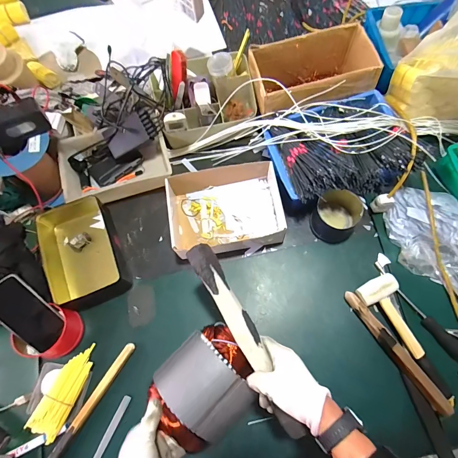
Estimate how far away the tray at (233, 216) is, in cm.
66.8
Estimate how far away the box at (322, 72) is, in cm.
69.9
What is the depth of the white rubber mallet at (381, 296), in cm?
60.4
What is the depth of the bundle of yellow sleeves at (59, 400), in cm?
56.5
